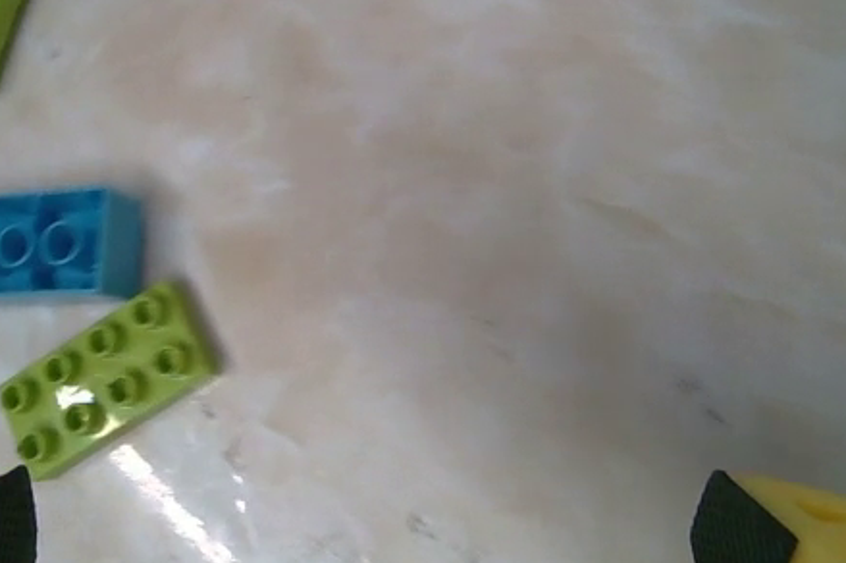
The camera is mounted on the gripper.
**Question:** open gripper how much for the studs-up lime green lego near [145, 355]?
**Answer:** 3.0 centimetres

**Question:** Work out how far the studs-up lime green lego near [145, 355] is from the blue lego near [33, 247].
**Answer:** 4.7 centimetres

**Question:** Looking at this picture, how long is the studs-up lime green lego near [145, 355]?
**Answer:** 6.5 centimetres

